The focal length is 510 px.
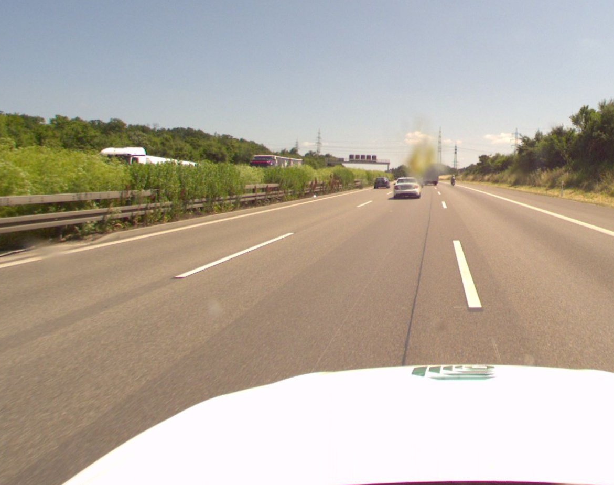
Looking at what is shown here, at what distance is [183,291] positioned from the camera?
7.80 meters

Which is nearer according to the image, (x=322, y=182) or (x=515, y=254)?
(x=515, y=254)

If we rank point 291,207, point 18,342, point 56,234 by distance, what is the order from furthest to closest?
point 291,207, point 56,234, point 18,342

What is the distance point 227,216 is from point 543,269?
15.6m

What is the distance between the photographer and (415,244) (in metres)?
11.2

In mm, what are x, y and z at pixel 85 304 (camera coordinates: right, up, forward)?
(-2562, -700, 7441)

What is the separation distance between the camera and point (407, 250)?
409 inches

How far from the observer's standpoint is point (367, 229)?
15.0 metres

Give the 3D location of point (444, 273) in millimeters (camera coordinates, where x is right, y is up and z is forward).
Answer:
(2131, -505, 7712)

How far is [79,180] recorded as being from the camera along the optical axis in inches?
584

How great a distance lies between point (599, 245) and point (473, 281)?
4.74 metres

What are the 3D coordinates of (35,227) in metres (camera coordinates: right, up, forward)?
(-5.59, 0.43, 13.17)

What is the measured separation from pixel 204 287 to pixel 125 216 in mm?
9156

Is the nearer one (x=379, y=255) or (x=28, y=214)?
(x=379, y=255)

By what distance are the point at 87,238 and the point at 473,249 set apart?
972cm

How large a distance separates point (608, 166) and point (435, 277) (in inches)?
1259

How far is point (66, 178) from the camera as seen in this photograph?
1448 centimetres

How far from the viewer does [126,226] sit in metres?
16.7

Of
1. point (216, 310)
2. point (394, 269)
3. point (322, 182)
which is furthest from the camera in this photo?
point (322, 182)

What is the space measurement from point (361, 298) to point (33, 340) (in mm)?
3261

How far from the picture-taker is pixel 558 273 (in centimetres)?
717

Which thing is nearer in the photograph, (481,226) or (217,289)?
(217,289)

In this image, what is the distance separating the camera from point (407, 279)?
24.7 ft
